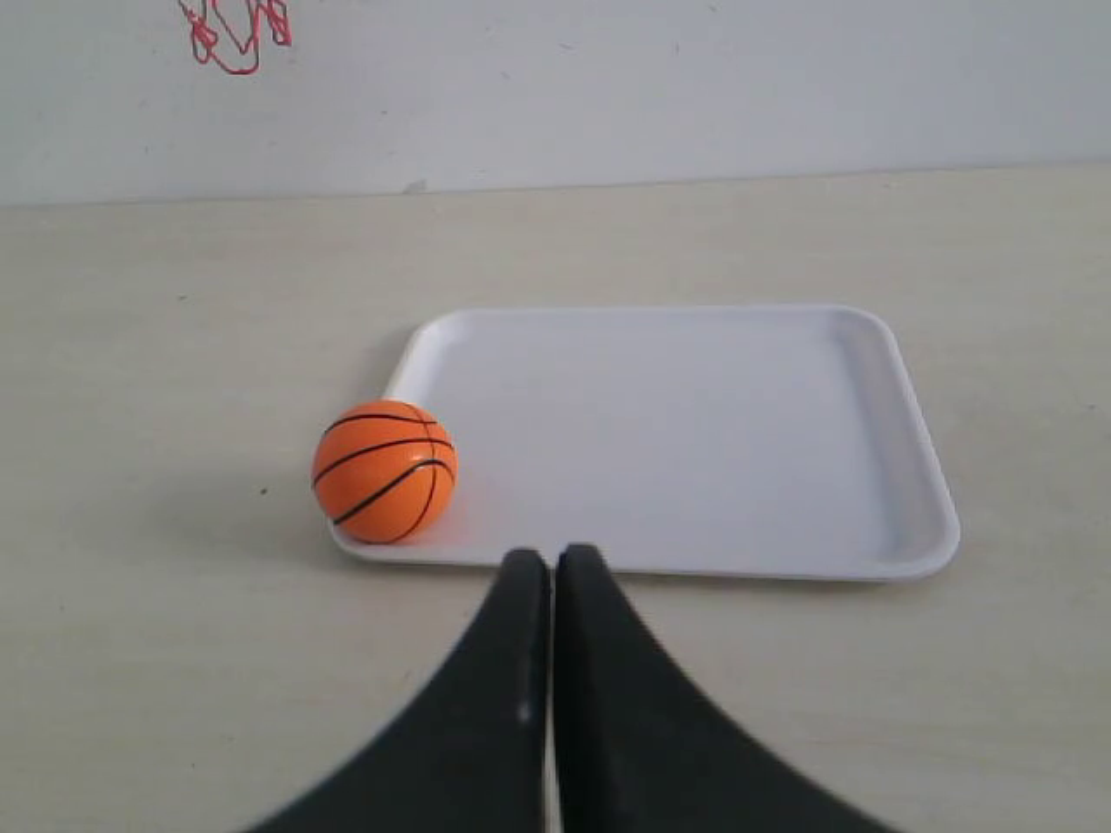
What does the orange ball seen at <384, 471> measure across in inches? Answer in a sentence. The real width of the orange ball seen at <384, 471> is roughly 2.3 in.
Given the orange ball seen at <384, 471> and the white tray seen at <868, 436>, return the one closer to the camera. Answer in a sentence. Of the orange ball seen at <384, 471> and the white tray seen at <868, 436>, the camera is closer to the orange ball.
